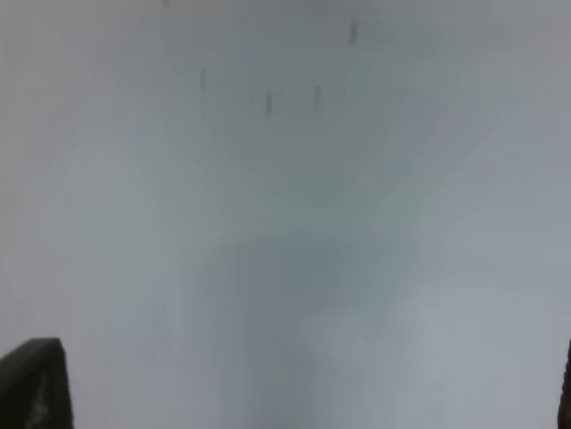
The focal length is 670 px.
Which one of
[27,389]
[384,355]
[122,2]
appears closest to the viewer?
[27,389]

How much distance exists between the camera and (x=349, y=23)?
11.02 inches

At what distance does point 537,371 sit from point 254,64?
0.194 meters

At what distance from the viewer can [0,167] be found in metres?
0.292

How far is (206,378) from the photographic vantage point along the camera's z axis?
31.7 cm

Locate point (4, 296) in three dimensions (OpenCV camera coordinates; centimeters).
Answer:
(-12.5, 3.7, 30.6)

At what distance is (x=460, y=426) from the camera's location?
0.327m

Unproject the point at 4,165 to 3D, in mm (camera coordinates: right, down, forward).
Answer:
(-120, -21, 292)

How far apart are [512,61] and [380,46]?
0.056 metres

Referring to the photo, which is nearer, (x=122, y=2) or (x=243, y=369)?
(x=122, y=2)

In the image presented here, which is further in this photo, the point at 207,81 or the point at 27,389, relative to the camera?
the point at 207,81

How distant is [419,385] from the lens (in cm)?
32.1

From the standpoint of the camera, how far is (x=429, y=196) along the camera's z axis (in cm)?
29.9

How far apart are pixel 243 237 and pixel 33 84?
4.28 inches

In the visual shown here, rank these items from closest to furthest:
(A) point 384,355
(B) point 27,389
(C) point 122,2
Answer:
(B) point 27,389, (C) point 122,2, (A) point 384,355

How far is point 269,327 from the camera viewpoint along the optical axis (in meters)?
0.312

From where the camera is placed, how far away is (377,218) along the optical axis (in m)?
0.301

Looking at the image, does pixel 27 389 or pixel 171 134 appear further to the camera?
pixel 171 134

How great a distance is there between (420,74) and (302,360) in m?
0.140

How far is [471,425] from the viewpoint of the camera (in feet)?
1.072

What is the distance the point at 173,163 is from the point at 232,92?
0.040m

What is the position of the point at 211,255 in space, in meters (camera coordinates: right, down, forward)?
(-0.033, 0.018, 0.303)

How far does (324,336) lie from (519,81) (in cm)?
14.2
